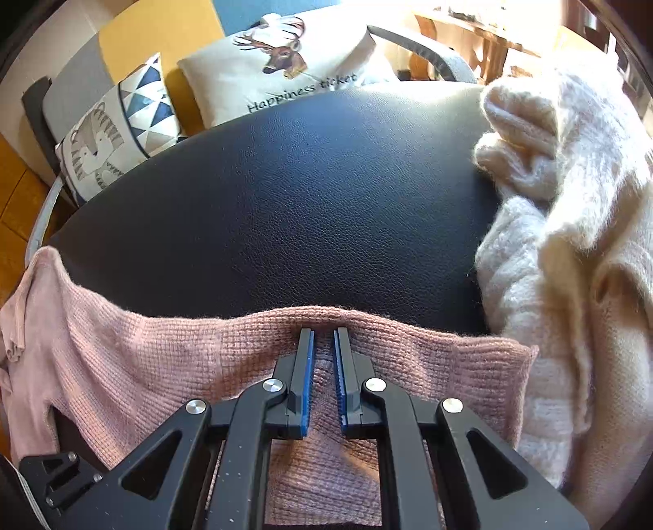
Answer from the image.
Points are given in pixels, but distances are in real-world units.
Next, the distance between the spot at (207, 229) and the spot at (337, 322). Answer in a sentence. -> It comes to 122 mm.
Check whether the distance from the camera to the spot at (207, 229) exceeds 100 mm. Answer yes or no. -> Yes
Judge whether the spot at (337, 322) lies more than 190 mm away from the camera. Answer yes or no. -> No
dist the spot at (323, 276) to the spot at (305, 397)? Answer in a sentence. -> I'd say 80 mm.
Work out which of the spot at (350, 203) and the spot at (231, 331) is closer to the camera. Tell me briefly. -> the spot at (231, 331)
